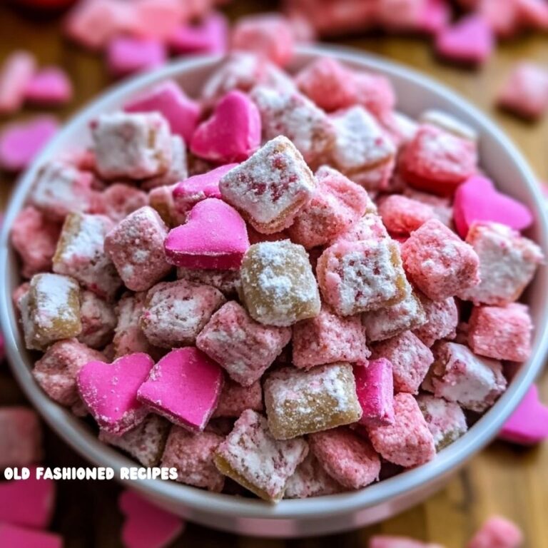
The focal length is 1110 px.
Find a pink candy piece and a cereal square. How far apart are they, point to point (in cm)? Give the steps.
Pink candy piece: pixel (183, 388), depth ≈ 26.4 cm
Cereal square: pixel (310, 399), depth ≈ 26.4 cm
Difference across the image ≈ 3.0 cm
Depth difference = 26.4 − 26.4 = 0.0 cm
Straight-line distance = √(difference across the image² + depth difference²) = √(3.0² + 0.0²) = 3.0 cm
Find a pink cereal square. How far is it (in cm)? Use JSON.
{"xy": [270, 186], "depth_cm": 26.9}
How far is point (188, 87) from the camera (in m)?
0.35
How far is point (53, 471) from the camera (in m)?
0.33
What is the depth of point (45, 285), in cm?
28.0
